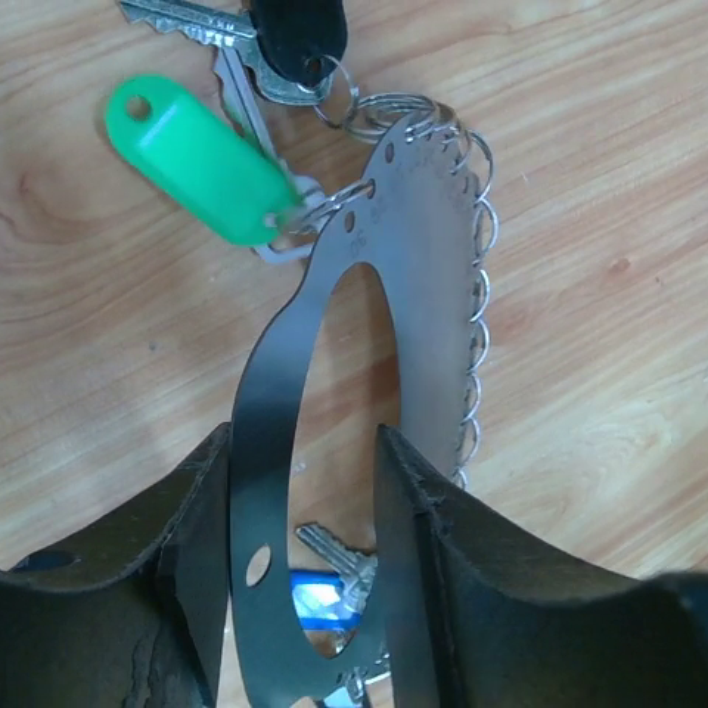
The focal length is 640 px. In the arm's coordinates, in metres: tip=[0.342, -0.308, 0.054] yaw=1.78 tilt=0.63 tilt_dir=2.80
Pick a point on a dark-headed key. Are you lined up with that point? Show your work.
Dark-headed key: at (295, 37)
Where the gripper would land if lowered straight down: (253, 369)
Error right in the image ≈ 0.009 m
Error up in the image ≈ 0.088 m
Image right, in the arm's axes = (cos(yaw), sin(yaw)) = (cos(1.78), sin(1.78)) = (-0.208, 0.978)
Image up, in the arm's axes = (-sin(yaw), cos(yaw)) = (-0.978, -0.208)
Move = error right × image right + error up × image up = 0.009 × (-0.208, 0.978) + 0.088 × (-0.978, -0.208) = (-0.088, -0.010) m
Goal = tip + move = (0.342, -0.308) + (-0.088, -0.010) = (0.254, -0.318) m
Distance to move = √((-0.088)² + (-0.010)²) = 0.089 m
Lined up (within 0.02 m)? 0.089 ≥ 0.02, so no
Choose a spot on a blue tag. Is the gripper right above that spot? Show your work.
Blue tag: at (316, 602)
Where the gripper would land if lowered straight down: (253, 369)
Error right in the image ≈ 0.020 m
Error up in the image ≈ -0.086 m
Image right, in the arm's axes = (cos(yaw), sin(yaw)) = (cos(1.78), sin(1.78)) = (-0.208, 0.978)
Image up, in the arm's axes = (-sin(yaw), cos(yaw)) = (-0.978, -0.208)
Move = error right × image right + error up × image up = 0.020 × (-0.208, 0.978) + (-0.086) × (-0.978, -0.208) = (0.080, 0.037) m
Goal = tip + move = (0.342, -0.308) + (0.080, 0.037) = (0.422, -0.271) m
Distance to move = √(0.080² + 0.037²) = 0.088 m
Lined up (within 0.02 m)? 0.088 ≥ 0.02, so no
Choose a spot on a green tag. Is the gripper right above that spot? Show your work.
Green tag: at (202, 160)
Where the gripper would land if lowered straight down: (253, 369)
Error right in the image ≈ -0.015 m
Error up in the image ≈ 0.060 m
Image right, in the arm's axes = (cos(yaw), sin(yaw)) = (cos(1.78), sin(1.78)) = (-0.208, 0.978)
Image up, in the arm's axes = (-sin(yaw), cos(yaw)) = (-0.978, -0.208)
Move = error right × image right + error up × image up = -0.015 × (-0.208, 0.978) + 0.060 × (-0.978, -0.208) = (-0.056, -0.027) m
Goal = tip + move = (0.342, -0.308) + (-0.056, -0.027) = (0.286, -0.335) m
Distance to move = √((-0.056)² + (-0.027)²) = 0.062 m
Lined up (within 0.02 m)? 0.062 ≥ 0.02, so no
